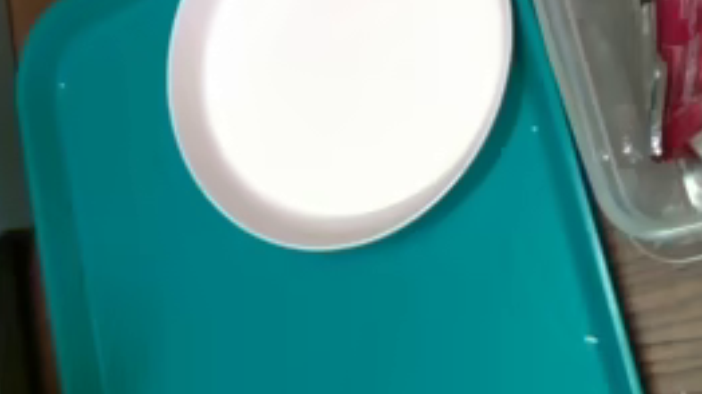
> Looking at this photo, what's the depth of the surface at (403, 76)?
Approx. 41.2 cm
> depth from camera for the surface at (494, 65)
Approx. 38.5 cm
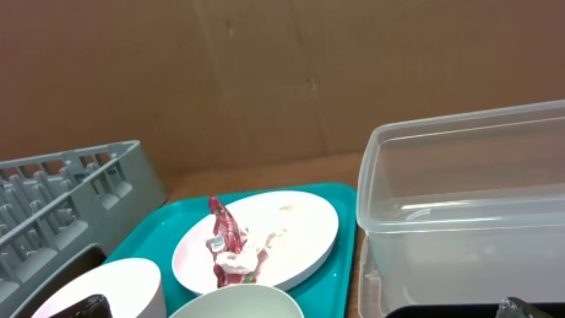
> Looking at this photo, what's the depth of the surface at (212, 108)?
Approx. 67.5 cm
> depth from camera for the surface at (467, 286)
Approx. 28.7 cm
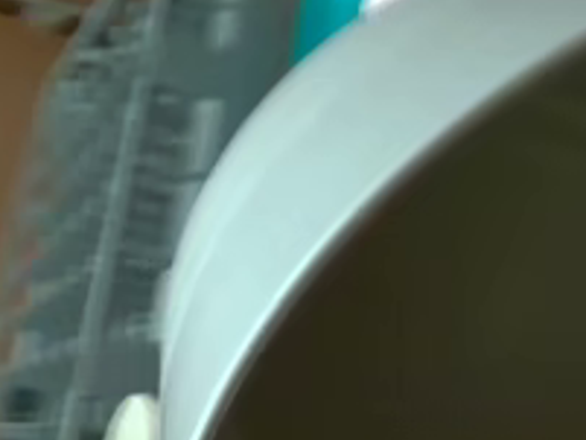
> Looking at this photo, what's the depth of the surface at (109, 391)?
Approx. 51.7 cm
> depth from camera for the surface at (45, 147)
Approx. 100.5 cm
